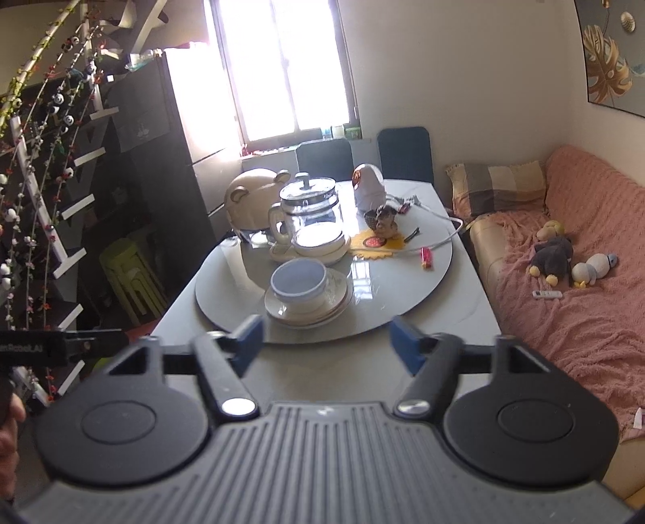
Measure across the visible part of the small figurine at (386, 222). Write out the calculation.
Physical size: about 10.5 cm
Endpoints: (386, 204), (386, 239)
Apparent size = 239 - 204 = 35 px
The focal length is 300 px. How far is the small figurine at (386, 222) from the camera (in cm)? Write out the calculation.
Distance = focal length * physical size / apparent size = 300 * 10.5 / 35 = 90.0 cm
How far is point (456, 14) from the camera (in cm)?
136.0
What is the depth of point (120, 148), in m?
1.670
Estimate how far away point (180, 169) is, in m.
1.643
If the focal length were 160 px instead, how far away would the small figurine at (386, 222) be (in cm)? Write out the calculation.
Distance = focal length * physical size / apparent size = 160 * 10.5 / 35 = 48.0 cm
